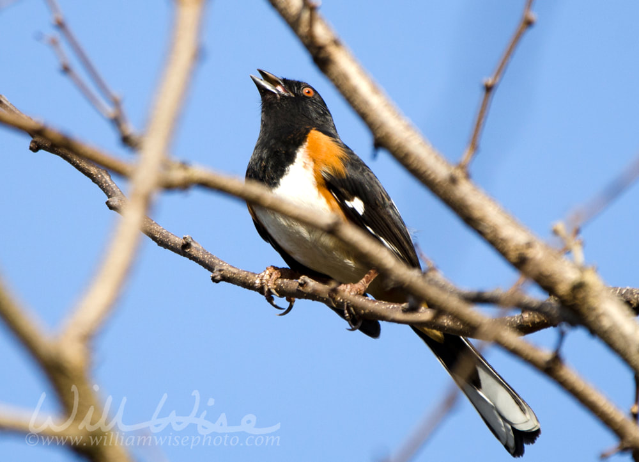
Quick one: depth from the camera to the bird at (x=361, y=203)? approx. 0.373 meters
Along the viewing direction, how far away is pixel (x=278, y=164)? approx. 0.372 meters
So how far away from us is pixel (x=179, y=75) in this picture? approx. 0.183 meters
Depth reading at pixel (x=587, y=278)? approx. 0.220 meters
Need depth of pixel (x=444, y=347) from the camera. approx. 0.378 meters
